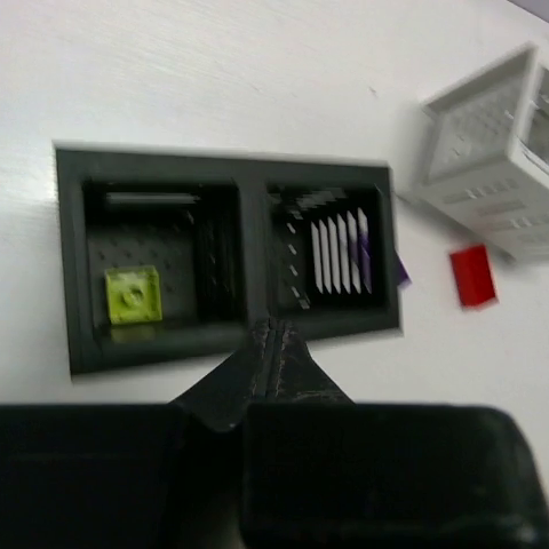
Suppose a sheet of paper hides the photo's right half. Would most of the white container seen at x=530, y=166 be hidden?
Yes.
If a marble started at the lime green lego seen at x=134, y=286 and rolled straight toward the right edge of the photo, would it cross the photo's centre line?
Yes.
